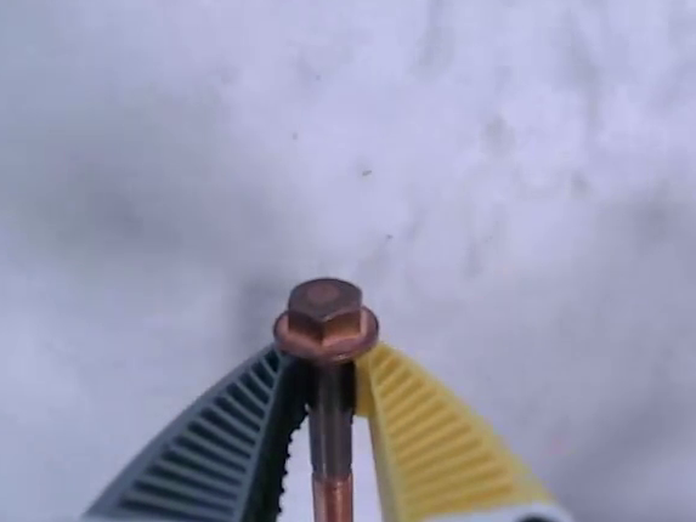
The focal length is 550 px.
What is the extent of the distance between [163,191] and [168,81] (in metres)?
0.026

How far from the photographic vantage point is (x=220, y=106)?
12.2 centimetres

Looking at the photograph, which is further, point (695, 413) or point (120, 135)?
point (695, 413)

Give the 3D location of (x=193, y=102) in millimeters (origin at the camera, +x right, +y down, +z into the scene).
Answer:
(-34, -35, 122)

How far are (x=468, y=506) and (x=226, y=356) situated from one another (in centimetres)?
9.3

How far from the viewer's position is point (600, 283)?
138 millimetres

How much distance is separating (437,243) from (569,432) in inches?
3.06

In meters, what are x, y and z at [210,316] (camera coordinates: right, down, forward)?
(-0.038, 0.015, 0.151)

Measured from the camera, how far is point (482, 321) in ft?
0.478

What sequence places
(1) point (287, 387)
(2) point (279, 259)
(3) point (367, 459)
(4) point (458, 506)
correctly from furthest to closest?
(3) point (367, 459), (2) point (279, 259), (1) point (287, 387), (4) point (458, 506)

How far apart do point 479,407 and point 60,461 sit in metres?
0.139

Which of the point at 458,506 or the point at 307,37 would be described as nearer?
the point at 458,506

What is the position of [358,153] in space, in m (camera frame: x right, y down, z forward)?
(0.002, -0.024, 0.125)

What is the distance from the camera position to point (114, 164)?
0.130 meters

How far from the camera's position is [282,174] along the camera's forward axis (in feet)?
0.421

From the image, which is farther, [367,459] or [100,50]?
[367,459]

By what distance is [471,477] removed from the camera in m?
0.086

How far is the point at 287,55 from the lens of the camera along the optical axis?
0.378 feet

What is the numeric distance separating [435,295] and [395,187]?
32 millimetres

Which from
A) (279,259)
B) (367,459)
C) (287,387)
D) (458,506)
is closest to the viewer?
(458,506)

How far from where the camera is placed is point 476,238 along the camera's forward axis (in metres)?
0.133

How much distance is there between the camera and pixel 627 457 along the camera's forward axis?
16.9 centimetres
